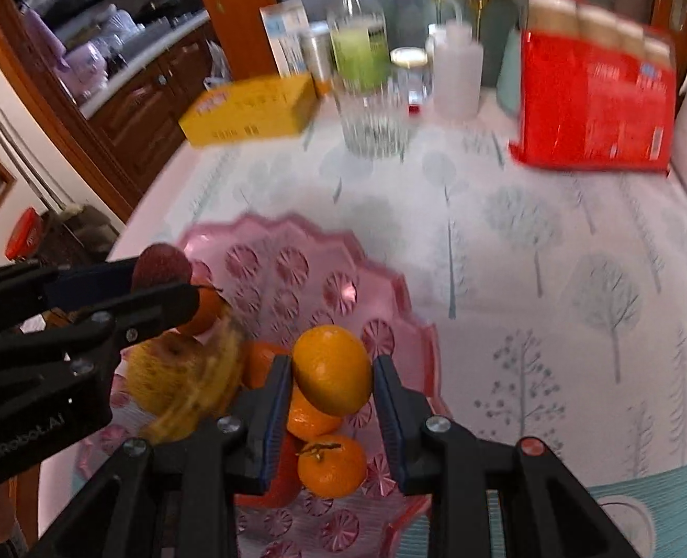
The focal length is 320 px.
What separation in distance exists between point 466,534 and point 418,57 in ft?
1.525

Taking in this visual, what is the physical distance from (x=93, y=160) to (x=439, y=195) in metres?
1.087

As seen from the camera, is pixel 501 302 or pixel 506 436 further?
pixel 501 302

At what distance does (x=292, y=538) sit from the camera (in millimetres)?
151

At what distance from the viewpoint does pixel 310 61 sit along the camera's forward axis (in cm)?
37.8

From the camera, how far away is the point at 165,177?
0.401 m

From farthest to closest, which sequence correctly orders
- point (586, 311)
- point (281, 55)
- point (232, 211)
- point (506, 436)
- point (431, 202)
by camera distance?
point (281, 55)
point (232, 211)
point (431, 202)
point (586, 311)
point (506, 436)

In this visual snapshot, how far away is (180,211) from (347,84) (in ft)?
0.899

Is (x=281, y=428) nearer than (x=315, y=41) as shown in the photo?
Yes

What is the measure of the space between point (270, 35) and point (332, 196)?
12.02 inches

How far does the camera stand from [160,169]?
116.8 cm

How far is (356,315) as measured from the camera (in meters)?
0.214

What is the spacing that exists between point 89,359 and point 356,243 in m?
0.168

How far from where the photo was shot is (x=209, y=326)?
221 millimetres

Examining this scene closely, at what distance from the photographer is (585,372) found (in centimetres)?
20.2

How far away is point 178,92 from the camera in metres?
1.149

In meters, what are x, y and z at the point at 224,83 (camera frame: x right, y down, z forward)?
(-0.589, -0.983, 1.308)

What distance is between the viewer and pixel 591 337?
21.4 centimetres

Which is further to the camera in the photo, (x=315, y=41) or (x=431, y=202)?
(x=315, y=41)

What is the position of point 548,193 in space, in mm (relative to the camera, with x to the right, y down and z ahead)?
(226, -94, 291)

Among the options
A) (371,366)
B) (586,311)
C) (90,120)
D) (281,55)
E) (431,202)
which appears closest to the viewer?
(371,366)

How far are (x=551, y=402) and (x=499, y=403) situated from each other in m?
0.047

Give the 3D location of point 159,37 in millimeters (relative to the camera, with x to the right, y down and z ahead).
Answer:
(-820, -1104, 961)
